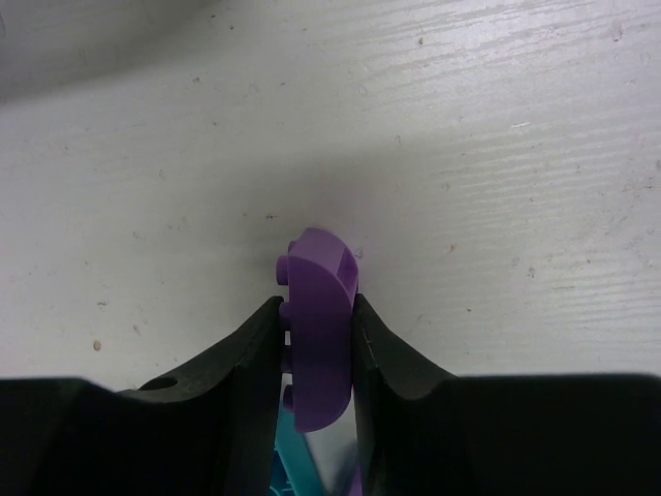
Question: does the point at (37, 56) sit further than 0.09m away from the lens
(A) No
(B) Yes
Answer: B

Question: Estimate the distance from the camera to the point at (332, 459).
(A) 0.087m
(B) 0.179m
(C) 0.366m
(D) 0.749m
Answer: B

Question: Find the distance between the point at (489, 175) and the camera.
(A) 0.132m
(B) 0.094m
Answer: A

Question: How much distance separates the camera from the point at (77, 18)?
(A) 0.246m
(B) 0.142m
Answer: B

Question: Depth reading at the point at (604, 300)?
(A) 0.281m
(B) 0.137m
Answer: B

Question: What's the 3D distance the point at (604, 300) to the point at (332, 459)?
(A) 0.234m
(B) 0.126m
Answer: B

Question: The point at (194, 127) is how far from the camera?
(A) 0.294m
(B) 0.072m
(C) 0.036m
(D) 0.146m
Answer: D

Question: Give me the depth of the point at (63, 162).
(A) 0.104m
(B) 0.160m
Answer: B

